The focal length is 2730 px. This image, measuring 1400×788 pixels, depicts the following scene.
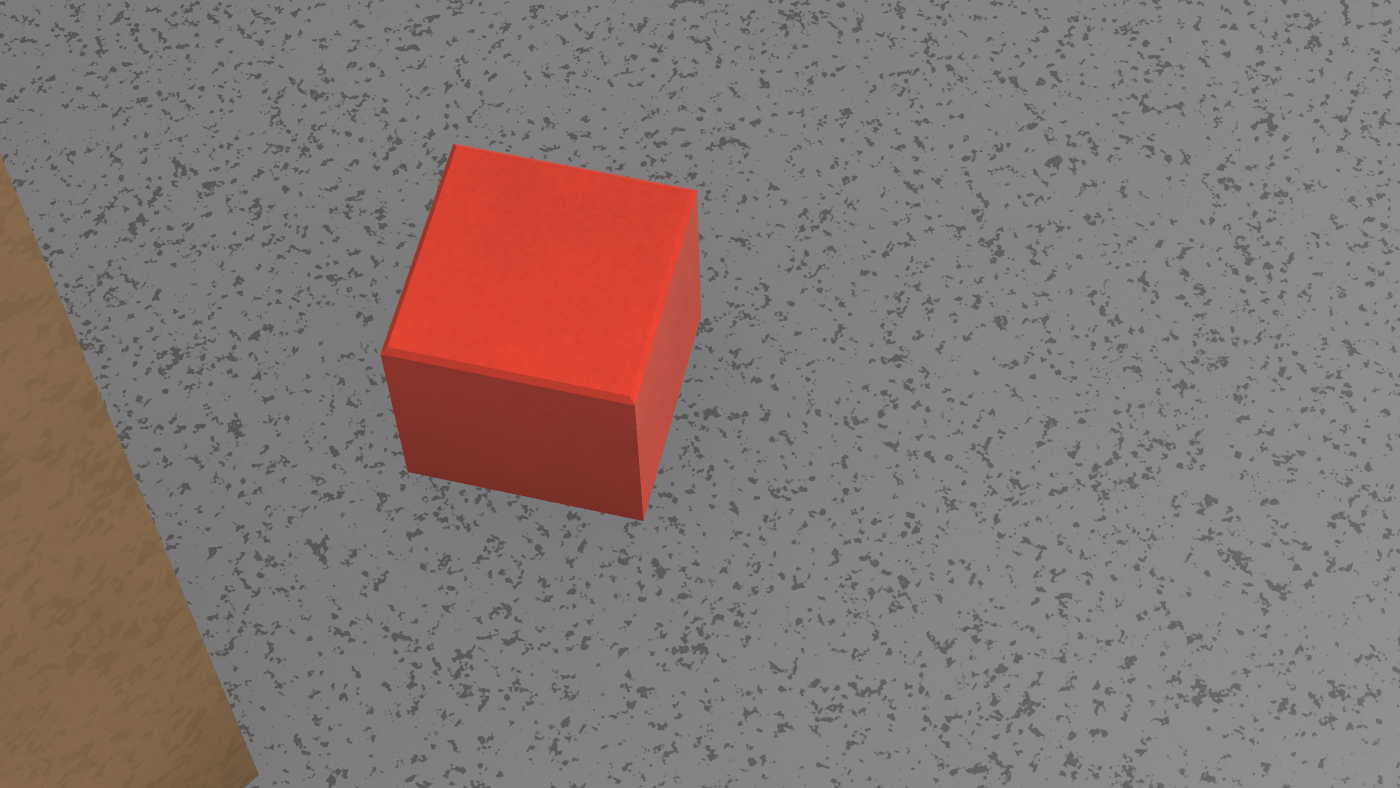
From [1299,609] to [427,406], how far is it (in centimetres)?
11.7

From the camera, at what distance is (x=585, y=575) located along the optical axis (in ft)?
1.188

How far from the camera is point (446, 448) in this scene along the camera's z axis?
360 millimetres

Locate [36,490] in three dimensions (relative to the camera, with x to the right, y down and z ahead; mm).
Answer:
(-65, 9, 266)

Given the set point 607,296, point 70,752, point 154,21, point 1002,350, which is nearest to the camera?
point 70,752

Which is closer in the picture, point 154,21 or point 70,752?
point 70,752

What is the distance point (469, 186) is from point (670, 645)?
65 millimetres

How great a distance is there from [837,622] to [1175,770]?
4.7 cm

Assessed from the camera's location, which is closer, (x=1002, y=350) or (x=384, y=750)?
(x=384, y=750)

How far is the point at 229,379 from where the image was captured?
37.8 cm

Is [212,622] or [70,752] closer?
[70,752]

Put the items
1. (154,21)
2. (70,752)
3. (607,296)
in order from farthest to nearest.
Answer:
1. (154,21)
2. (607,296)
3. (70,752)

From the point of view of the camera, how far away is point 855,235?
1.273 feet

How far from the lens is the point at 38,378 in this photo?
25.4 centimetres

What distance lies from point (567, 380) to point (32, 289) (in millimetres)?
104

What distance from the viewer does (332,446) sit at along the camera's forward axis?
37.2cm

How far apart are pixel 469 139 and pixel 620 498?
0.218 ft

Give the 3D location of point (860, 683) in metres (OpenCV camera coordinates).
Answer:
(0.021, 0.037, 0.354)

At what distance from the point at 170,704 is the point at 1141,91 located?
17.1 centimetres

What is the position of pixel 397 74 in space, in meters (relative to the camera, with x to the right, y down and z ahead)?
(-0.045, -0.047, 0.403)

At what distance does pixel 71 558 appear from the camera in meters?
0.279

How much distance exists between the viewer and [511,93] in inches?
15.79

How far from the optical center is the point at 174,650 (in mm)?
309
